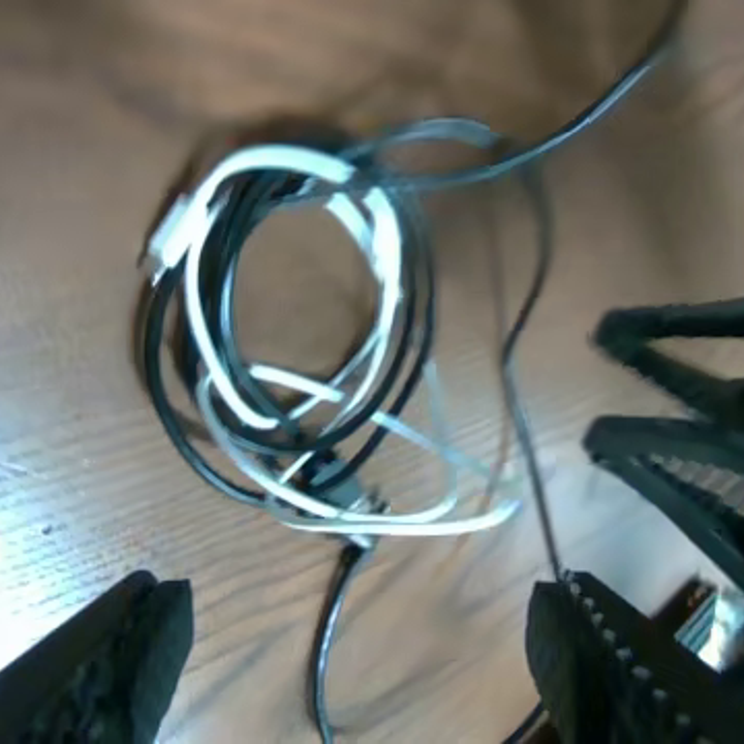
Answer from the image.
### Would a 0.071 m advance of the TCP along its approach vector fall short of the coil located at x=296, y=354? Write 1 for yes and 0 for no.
1

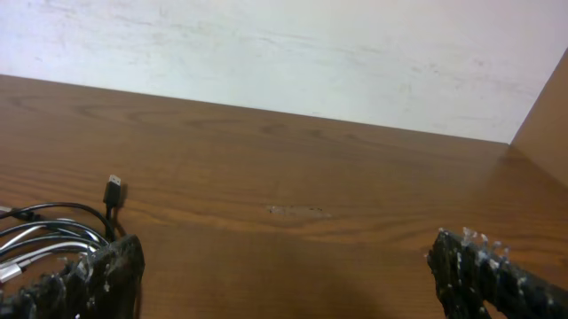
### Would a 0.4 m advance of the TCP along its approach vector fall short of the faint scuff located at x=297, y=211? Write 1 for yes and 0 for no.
0

